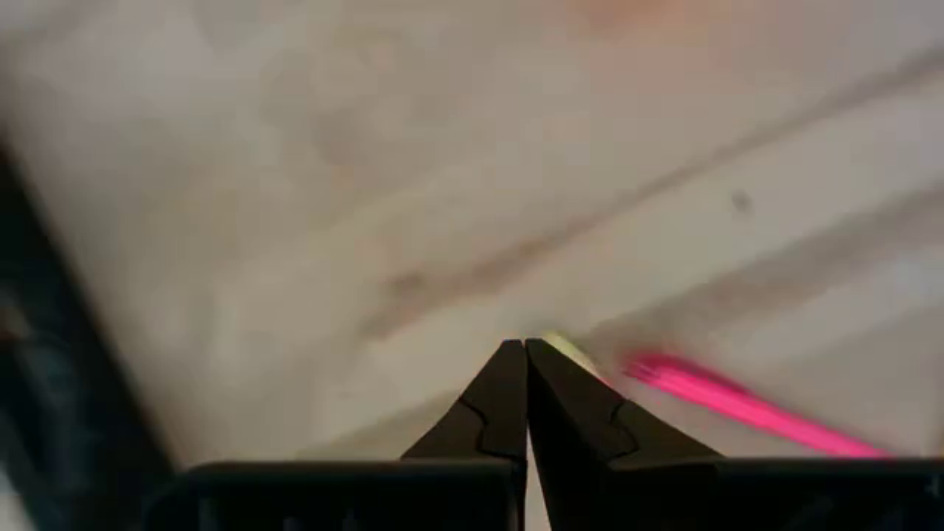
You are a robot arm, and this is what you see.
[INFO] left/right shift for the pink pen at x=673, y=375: right: 7 centimetres
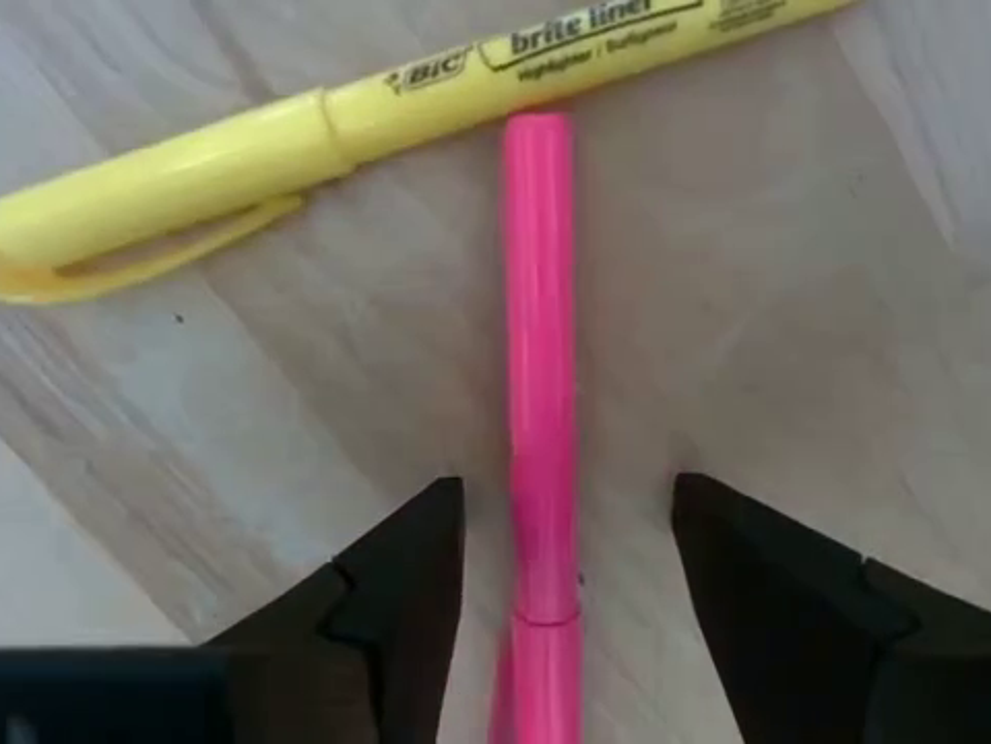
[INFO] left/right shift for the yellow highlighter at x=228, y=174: left: 5 centimetres
